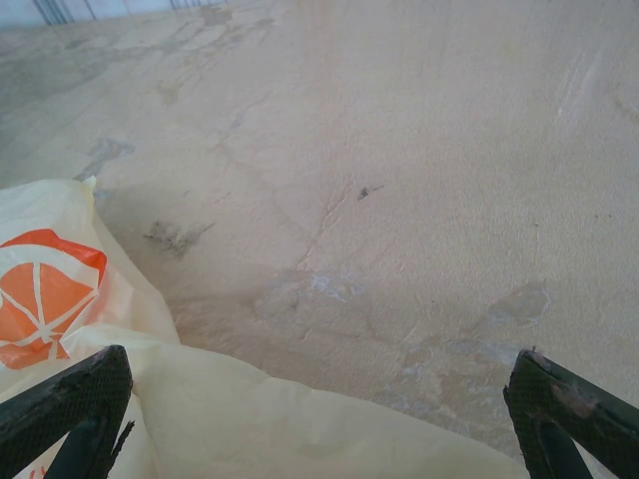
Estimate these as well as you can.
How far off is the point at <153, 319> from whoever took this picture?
143 millimeters

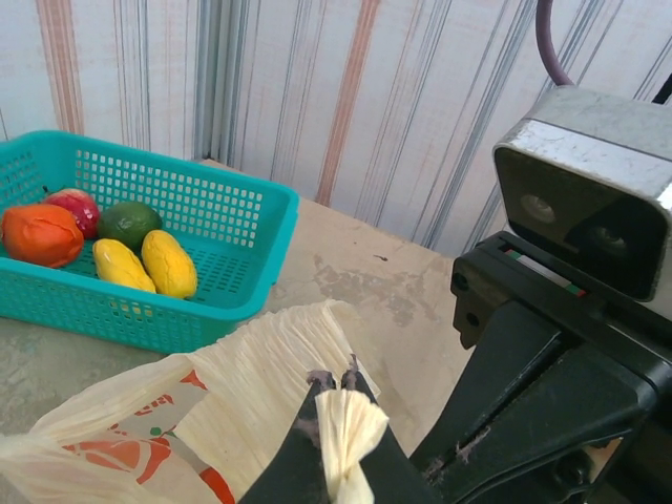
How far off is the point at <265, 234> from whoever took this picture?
555 millimeters

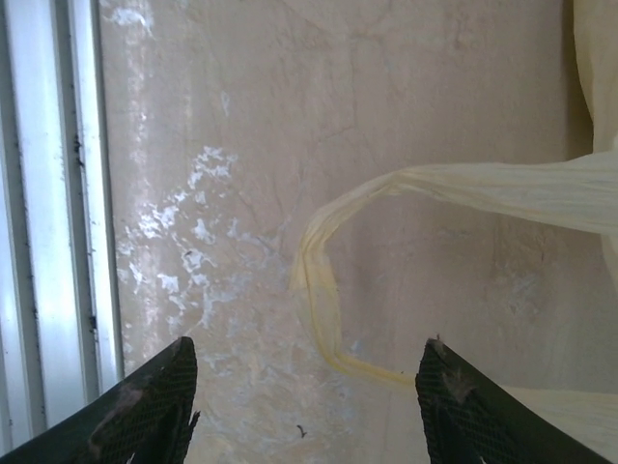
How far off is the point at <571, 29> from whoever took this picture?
204 millimeters

